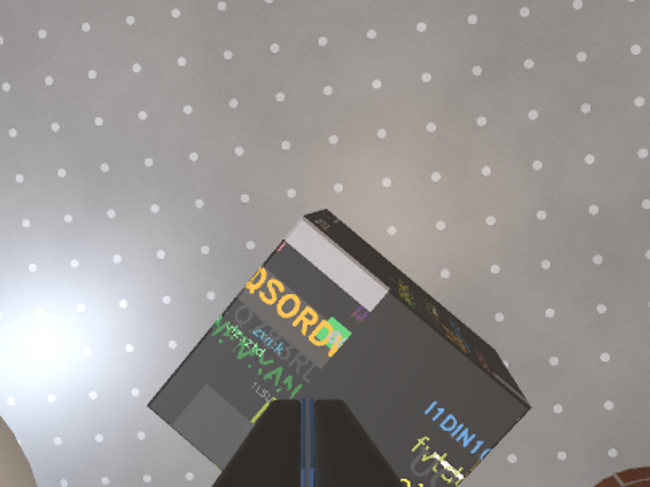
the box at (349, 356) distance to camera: 163 millimetres
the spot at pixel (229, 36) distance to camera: 220 millimetres
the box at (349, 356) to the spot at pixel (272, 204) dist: 77 millimetres
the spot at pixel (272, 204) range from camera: 223 millimetres
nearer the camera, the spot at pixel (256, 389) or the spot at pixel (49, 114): the spot at pixel (256, 389)
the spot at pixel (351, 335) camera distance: 163 millimetres
